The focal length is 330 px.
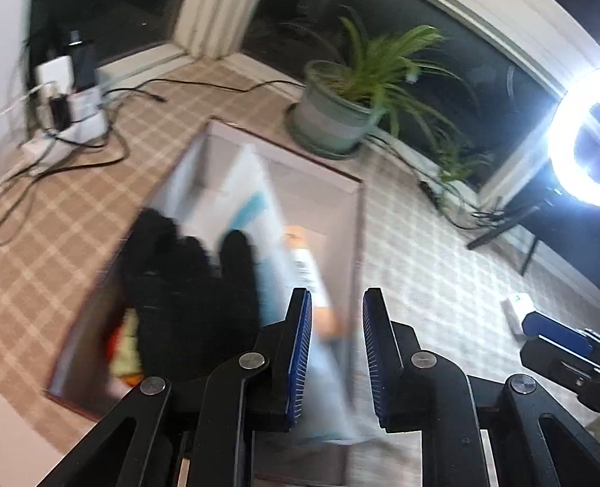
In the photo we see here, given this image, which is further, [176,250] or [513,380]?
[176,250]

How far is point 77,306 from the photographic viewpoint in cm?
25.1

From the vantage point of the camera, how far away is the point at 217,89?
21.42 inches

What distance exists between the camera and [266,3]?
53.6 centimetres

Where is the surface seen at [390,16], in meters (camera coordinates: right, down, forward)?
(0.156, -0.415, 0.478)

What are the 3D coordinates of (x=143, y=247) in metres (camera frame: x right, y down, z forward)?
(-0.115, 0.005, 0.221)

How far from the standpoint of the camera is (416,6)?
0.447 metres

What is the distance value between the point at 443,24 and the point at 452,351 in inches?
21.59

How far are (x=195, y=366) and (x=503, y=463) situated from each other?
173 millimetres

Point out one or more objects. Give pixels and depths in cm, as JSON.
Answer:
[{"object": "potted plant", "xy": [338, 115], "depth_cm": 46.9}, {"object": "black glove", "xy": [184, 285], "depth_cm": 21.8}, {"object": "maroon box", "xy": [358, 226], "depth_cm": 31.0}]

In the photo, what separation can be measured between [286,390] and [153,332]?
14.8 cm

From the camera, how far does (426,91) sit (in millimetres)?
553

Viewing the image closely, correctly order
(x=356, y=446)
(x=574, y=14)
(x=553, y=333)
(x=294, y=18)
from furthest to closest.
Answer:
(x=294, y=18) → (x=574, y=14) → (x=356, y=446) → (x=553, y=333)

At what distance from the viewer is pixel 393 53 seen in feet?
1.374

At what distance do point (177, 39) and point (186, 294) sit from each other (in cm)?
57.6

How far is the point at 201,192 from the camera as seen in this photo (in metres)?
0.388

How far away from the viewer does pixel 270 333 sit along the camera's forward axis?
0.098m

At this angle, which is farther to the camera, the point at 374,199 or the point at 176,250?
the point at 374,199
